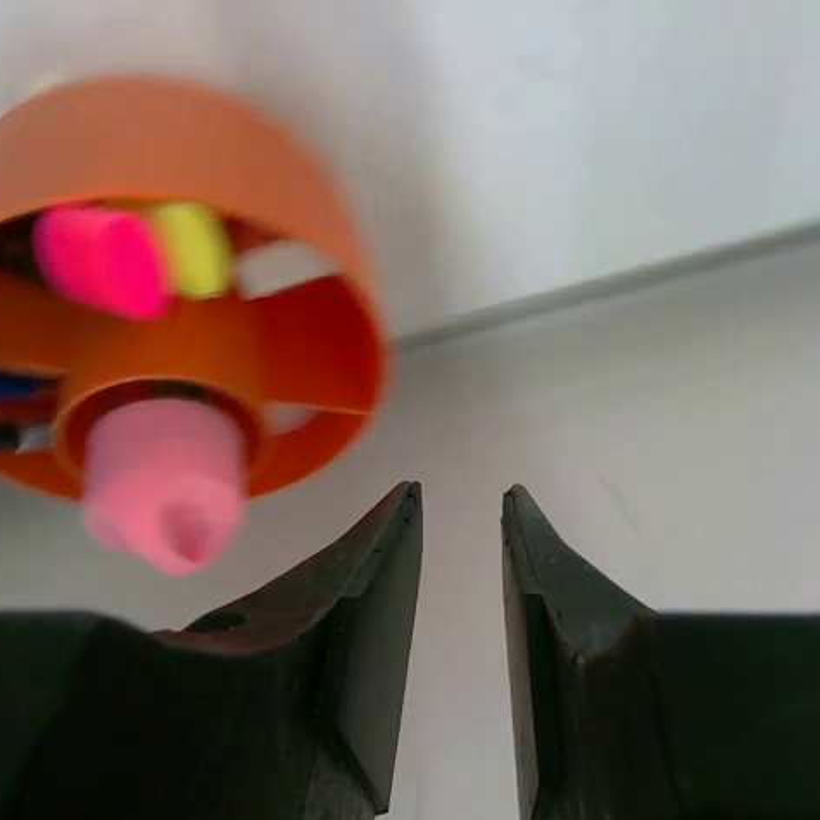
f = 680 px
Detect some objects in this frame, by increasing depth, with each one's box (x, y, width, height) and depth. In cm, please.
1. pink marker: [33, 205, 138, 116]; 16.3 cm
2. pink marker: [83, 399, 164, 176]; 18.3 cm
3. yellow marker: [138, 202, 95, 98]; 18.4 cm

